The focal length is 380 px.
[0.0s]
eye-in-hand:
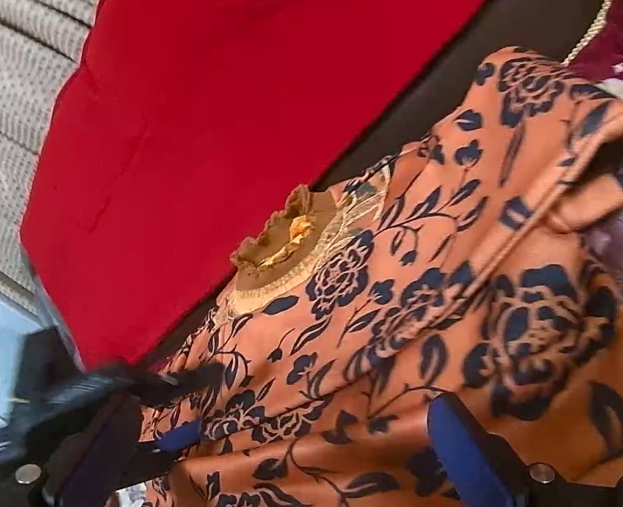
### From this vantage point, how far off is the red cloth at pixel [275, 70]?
approx. 38.1 centimeters

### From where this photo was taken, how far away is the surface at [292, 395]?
approx. 24.1 centimeters

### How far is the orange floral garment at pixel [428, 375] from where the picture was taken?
approx. 16.9 centimeters

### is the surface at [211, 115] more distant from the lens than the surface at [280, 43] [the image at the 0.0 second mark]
yes

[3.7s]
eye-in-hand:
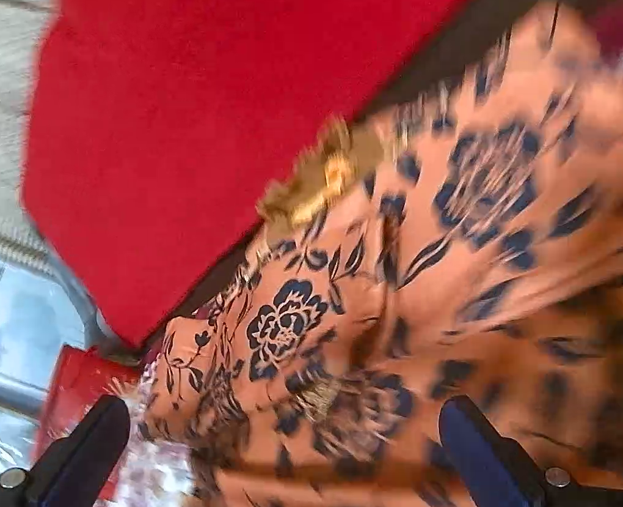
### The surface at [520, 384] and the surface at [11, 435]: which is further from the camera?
the surface at [11, 435]

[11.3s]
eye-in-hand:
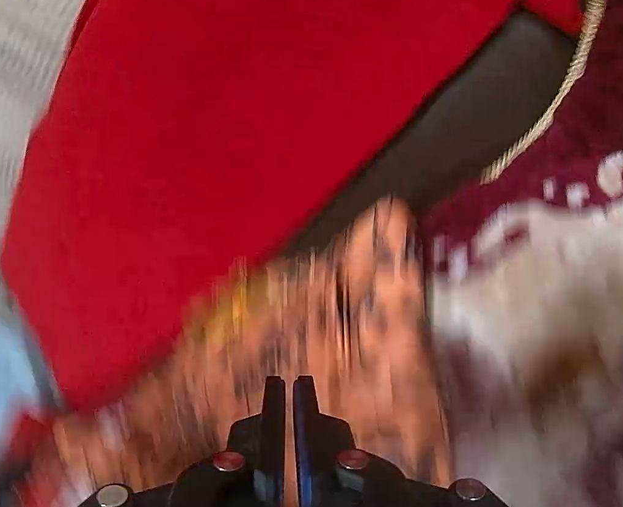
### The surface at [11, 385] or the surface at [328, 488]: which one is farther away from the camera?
the surface at [11, 385]

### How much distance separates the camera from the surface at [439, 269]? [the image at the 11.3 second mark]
approx. 33.5 centimeters

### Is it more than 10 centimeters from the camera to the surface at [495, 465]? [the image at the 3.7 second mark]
no

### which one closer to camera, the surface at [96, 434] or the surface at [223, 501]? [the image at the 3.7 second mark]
the surface at [96, 434]

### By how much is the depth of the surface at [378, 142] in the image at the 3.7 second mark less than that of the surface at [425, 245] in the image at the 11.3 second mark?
6.0 centimeters

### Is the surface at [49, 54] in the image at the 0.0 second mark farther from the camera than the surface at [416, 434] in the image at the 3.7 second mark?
yes

